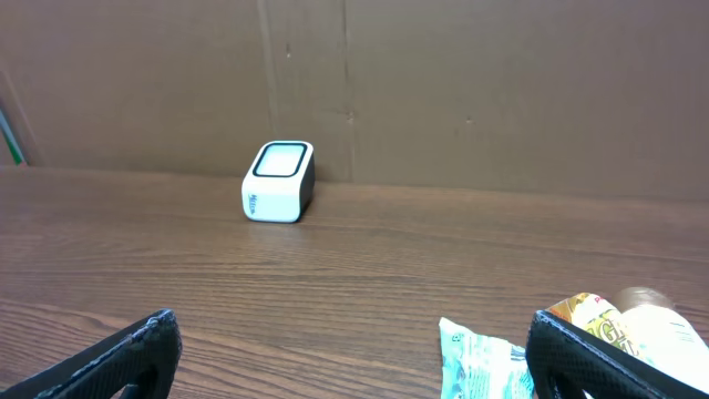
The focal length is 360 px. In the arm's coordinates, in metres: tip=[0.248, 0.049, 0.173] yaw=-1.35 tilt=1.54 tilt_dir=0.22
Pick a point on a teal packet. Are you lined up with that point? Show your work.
Teal packet: at (485, 372)
Where the gripper would land if lowered vertically: below the image
Error right in the image ≈ 0.091 m
Error up in the image ≈ 0.108 m
Image right, in the arm's axes = (cos(yaw), sin(yaw)) = (cos(-1.35), sin(-1.35)) = (0.219, -0.976)
Image up, in the arm's axes = (-sin(yaw), cos(yaw)) = (0.976, 0.219)
Move = error right × image right + error up × image up = 0.091 × (0.219, -0.976) + 0.108 × (0.976, 0.219) = (0.125, -0.065) m
Goal = tip + move = (0.248, 0.049) + (0.125, -0.065) = (0.373, -0.016) m
Distance to move = √(0.125² + (-0.065)²) = 0.141 m
Lined up (within 0.02 m)? 0.141 ≥ 0.02, so no
